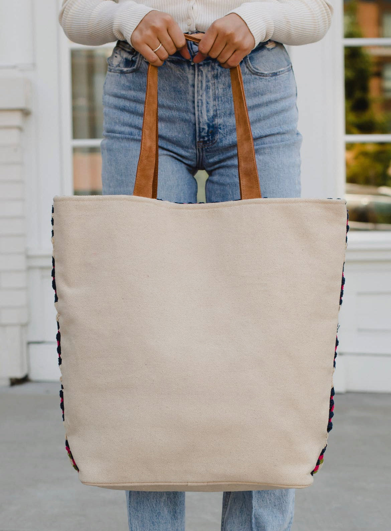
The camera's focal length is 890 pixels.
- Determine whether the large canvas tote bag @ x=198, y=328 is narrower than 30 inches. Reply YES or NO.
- YES
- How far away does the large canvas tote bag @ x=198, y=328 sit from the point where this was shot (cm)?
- 132.6 centimetres.
